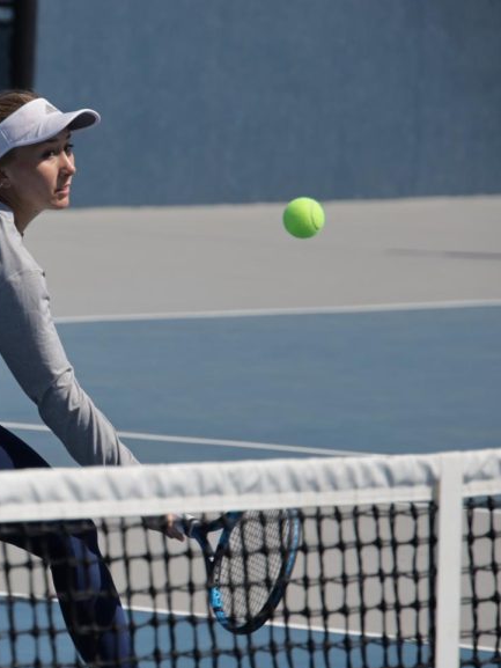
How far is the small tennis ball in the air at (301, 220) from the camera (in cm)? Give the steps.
Edges: (282, 218), (325, 218)
Actual size ~ 20.7 cm
Size in the image = 325 - 282 = 43 px
Focal length ~ 4500 px
Distance from the camera = focal length * actual size / size in the image = 4500 * 20.7 / 43 = 2166.3 cm
